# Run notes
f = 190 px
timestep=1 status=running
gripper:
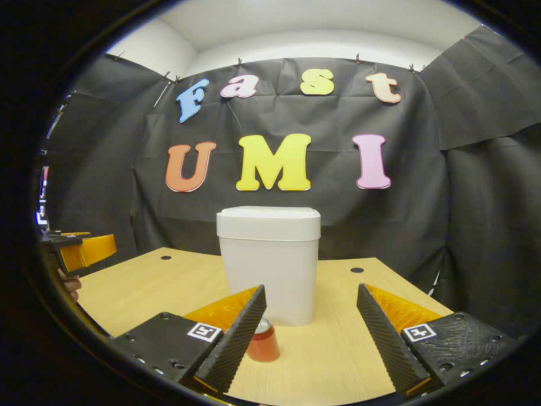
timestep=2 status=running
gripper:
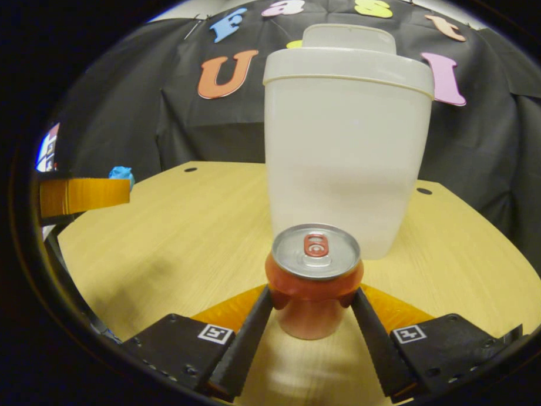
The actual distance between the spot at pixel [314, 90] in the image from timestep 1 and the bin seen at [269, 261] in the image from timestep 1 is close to 1.001 meters.
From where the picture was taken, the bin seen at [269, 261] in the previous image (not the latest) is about 0.332 meters away.
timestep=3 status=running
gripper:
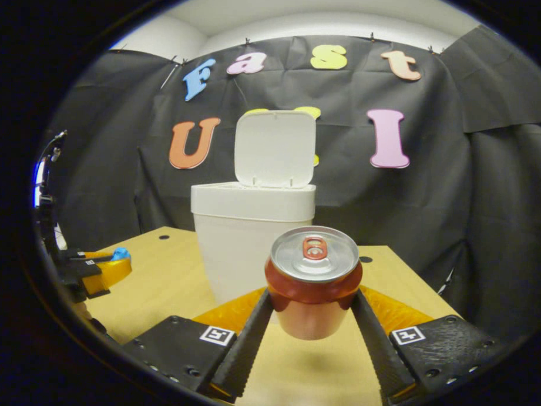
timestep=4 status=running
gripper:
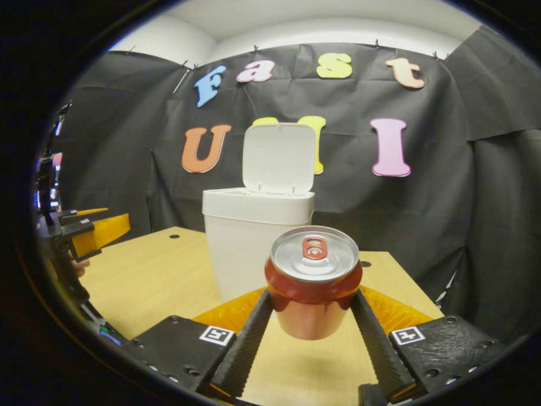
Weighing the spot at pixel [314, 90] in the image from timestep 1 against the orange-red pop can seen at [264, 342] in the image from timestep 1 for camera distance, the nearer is the orange-red pop can seen at [264, 342] in the image from timestep 1.
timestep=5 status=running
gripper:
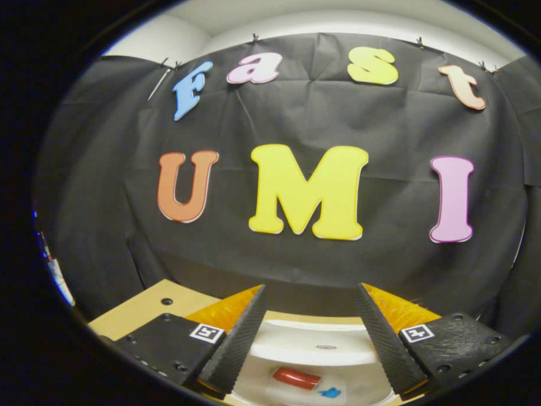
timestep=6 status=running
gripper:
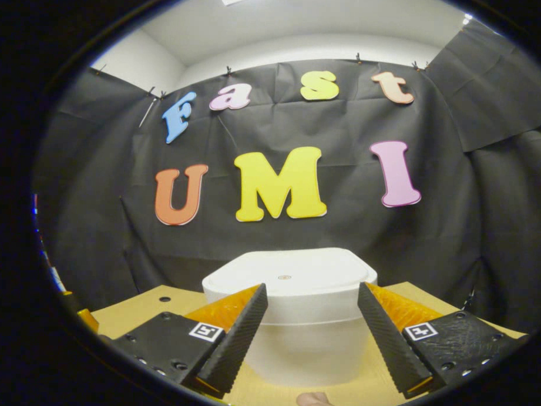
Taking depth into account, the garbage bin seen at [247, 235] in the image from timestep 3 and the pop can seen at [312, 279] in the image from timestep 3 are 0.181 meters apart.
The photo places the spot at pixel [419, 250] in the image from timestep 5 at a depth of 0.411 meters.
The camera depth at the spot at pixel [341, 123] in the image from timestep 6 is 0.700 meters.
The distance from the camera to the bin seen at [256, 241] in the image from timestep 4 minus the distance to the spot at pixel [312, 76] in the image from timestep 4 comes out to -0.454 meters.
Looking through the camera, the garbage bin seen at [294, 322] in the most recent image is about 0.158 meters away.
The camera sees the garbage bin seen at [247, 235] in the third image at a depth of 0.265 meters.
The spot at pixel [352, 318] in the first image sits 0.344 meters from the camera.
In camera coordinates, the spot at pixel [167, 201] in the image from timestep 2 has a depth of 0.459 meters.
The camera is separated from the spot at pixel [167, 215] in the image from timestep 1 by 0.955 meters.
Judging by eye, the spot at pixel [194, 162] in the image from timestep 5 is 0.653 meters from the camera.
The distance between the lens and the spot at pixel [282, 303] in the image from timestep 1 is 0.339 meters.
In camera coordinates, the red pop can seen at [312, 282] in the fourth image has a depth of 0.092 meters.
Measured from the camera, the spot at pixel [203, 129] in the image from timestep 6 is 0.839 meters away.
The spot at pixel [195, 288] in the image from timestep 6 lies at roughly 0.747 meters from the camera.
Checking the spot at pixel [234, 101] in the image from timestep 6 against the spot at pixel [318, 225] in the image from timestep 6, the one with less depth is the spot at pixel [318, 225] in the image from timestep 6.
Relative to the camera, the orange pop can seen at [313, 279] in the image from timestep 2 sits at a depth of 0.093 meters.
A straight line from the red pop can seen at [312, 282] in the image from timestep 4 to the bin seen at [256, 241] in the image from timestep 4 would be 0.222 meters long.
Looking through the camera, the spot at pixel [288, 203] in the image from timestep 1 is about 0.858 meters away.
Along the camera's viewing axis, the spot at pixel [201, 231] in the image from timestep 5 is 0.650 meters out.
